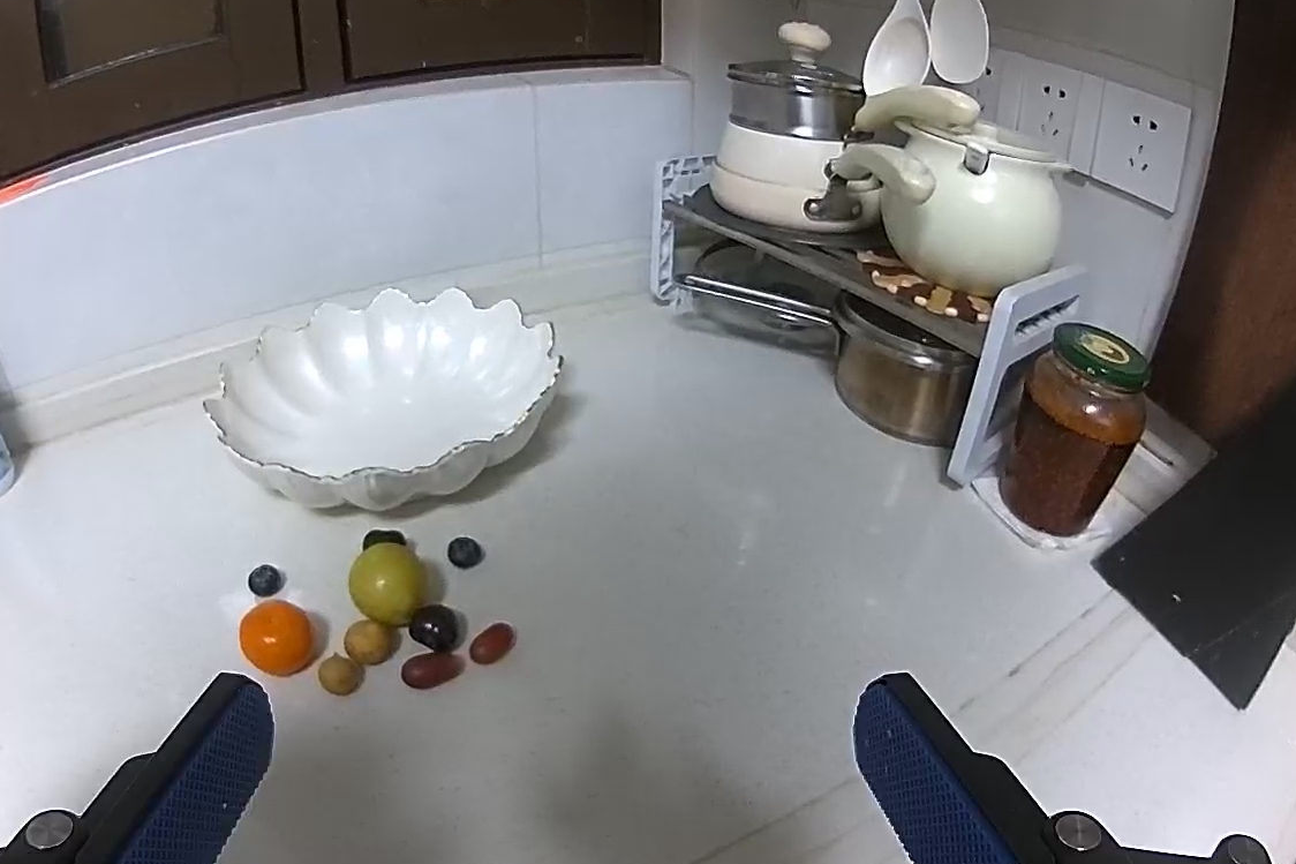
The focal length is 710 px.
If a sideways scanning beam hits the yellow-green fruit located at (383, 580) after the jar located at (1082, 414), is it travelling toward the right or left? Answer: Left.
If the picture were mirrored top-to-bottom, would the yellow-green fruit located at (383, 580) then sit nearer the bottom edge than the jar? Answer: No.
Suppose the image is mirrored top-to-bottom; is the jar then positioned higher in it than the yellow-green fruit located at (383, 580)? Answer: No.
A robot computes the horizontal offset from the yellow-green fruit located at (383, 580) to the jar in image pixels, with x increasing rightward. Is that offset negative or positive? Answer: Positive.
